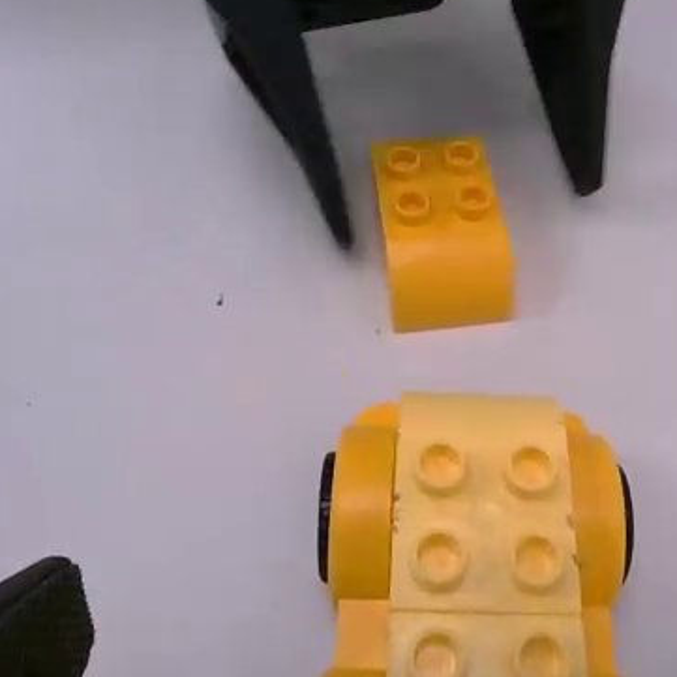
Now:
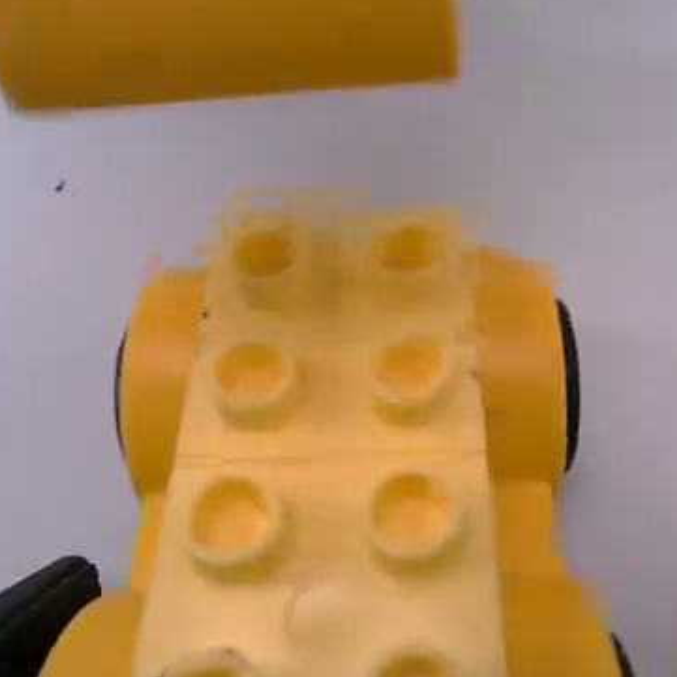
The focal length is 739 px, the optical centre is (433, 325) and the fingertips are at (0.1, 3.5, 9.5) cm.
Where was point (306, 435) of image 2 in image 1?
[472, 599]
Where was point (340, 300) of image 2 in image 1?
[486, 500]
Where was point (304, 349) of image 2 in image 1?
[468, 538]
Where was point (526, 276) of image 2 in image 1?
[596, 453]
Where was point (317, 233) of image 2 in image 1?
[468, 443]
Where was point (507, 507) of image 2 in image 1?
[589, 635]
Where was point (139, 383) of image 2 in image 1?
[343, 524]
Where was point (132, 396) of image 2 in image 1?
[338, 533]
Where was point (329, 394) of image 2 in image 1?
[485, 571]
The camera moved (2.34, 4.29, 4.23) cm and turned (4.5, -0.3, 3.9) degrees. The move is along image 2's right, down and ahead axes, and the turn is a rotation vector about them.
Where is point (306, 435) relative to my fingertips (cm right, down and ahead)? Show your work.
Match in image 1: (472, 599)
Lens distortion: small
Corrected for the turn = (472, 599) rotated by (-4.5, 0.3, -3.9) degrees = (498, 664)
Parallax in y = 664 − 435 = 229 px
Pixels from centre = 664 − 325 = 339 px
Depth = (focal length × move down − pixels from centre × move ahead) ÷ parallax = (739 × 4.29 − 339 × 4.23) ÷ 229 = (3170.31 − 1433.97) ÷ 229 = 1736.34 ÷ 229 = 7.6 cm
Right of the camera = (x − centre x) × depth ÷ focal length = (306 − 433) × 7.6 ÷ 739 = -1.3 cm
Down from the camera = (y − centre y) × depth ÷ focal length = (435 − 325) × 7.6 ÷ 739 = 1.1 cm
Offset = (right, down, depth) − fingertips = (-1.3, 1.1, 7.6) − (0.1, 3.5, 9.5) = (-1.4, -2.4, -1.9) cm
Between the fingers? no
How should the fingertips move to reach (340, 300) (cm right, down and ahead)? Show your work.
Match in image 1: (486, 500)
Lens distortion: small
Corrected for the turn = (486, 500) rotated by (-4.5, 0.3, -3.9) degrees = (505, 558)
Parallax in y = 558 − 300 = 258 px
Pixels from centre = 558 − 325 = 233 px
Depth = (focal length × move down − pixels from centre × move ahead) ÷ parallax = (739 × 4.29 − 233 × 4.23) ÷ 258 = (3170.31 − 985.59) ÷ 258 = 2184.72 ÷ 258 = 8.5 cm
Right of the camera = (x − centre x) × depth ÷ focal length = (340 − 433) × 8.5 ÷ 739 = -1.1 cm
Down from the camera = (y − centre y) × depth ÷ focal length = (300 − 325) × 8.5 ÷ 739 = -0.3 cm
Offset = (right, down, depth) − fingertips = (-1.1, -0.3, 8.5) − (0.1, 3.5, 9.5) = (-1.2, -3.8, -1.0) cm
Between the fingers? no
